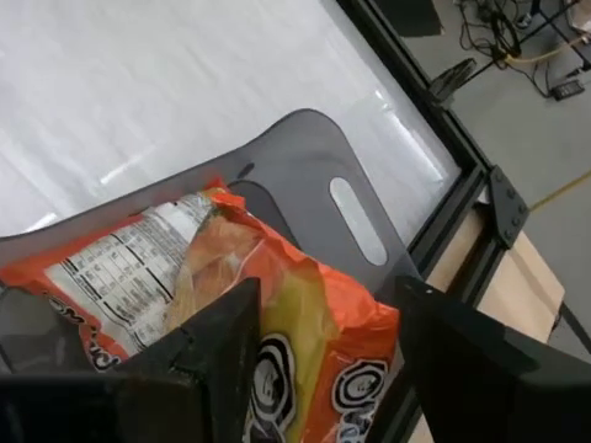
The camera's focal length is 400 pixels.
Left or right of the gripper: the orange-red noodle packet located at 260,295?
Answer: Should be left.
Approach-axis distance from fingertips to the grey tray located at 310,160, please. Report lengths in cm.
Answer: About 20.8cm along the axis.
